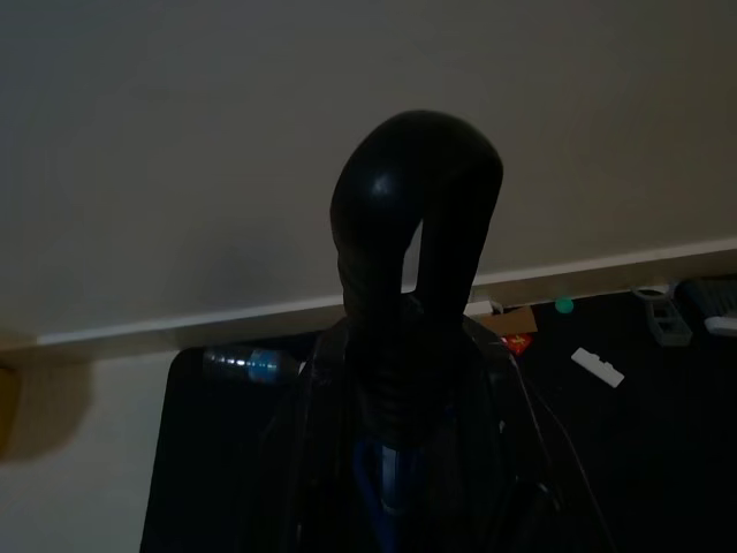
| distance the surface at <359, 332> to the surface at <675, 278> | 83.9 centimeters |
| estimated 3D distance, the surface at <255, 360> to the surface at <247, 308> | 8.3 centimeters |
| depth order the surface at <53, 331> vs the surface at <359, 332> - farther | the surface at <53, 331> |
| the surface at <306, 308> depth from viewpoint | 74.4 centimeters |
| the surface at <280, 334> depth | 80.4 centimeters |
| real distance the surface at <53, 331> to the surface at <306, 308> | 42.5 centimeters |
